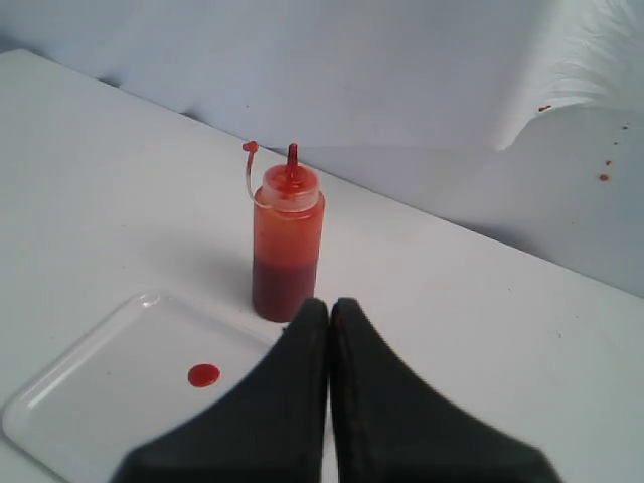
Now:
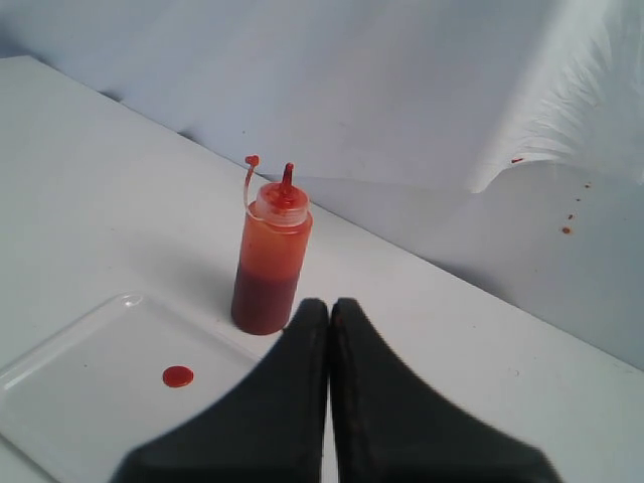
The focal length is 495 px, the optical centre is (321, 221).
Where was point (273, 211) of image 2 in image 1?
[281, 197]
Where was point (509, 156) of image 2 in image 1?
[536, 104]
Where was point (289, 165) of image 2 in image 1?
[293, 145]
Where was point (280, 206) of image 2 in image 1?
[288, 191]
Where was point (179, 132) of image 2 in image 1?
[182, 112]
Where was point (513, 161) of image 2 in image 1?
[541, 109]
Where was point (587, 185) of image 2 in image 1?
[625, 126]
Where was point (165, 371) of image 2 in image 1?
[190, 371]
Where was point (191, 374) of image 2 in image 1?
[217, 372]
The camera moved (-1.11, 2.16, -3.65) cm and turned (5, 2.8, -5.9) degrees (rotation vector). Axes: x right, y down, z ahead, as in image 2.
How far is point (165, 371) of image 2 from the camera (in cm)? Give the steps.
Same point in image 1: (190, 371)
Lens distortion: small
Corrected for the turn = (190, 371) rotated by (-5, -2.8, 5.9) degrees = (142, 406)
Shift in y = 406 − 371 = 35 px
Pixels from centre = 406 − 221 = 185 px
Depth = (focal length × move down − pixels from centre × move ahead) / shift = (495 × 2.16 − 185 × (-3.65)) / 35 = (1069.2 − (-675.25)) / 35 = 1744.45 / 35 = 49.8 cm
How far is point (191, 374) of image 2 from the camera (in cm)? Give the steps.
Same point in image 1: (217, 372)
Lens distortion: small
Corrected for the turn = (217, 372) rotated by (-5, -2.8, 5.9) degrees = (170, 409)
Shift in y = 409 − 374 = 35 px
Pixels from centre = 409 − 221 = 188 px
Depth = (focal length × move down − pixels from centre × move ahead) / shift = (495 × 2.16 − 188 × (-3.65)) / 35 = (1069.2 − (-686.2)) / 35 = 1755.4 / 35 = 50.2 cm
